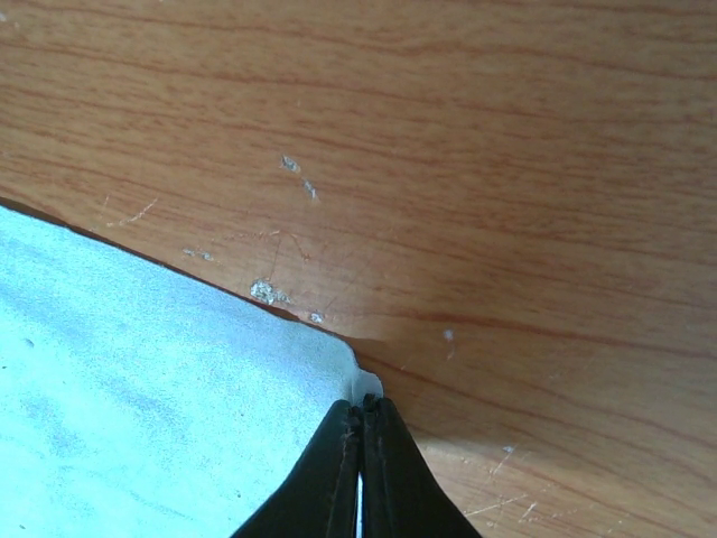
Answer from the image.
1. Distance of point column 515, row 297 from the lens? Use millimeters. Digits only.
80
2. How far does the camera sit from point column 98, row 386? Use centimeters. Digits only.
11.2
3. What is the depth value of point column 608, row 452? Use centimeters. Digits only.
8.6
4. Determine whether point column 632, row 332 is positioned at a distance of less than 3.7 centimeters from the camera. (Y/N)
N
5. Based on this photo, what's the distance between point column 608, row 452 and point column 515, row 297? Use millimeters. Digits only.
38
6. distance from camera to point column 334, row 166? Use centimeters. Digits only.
8.0
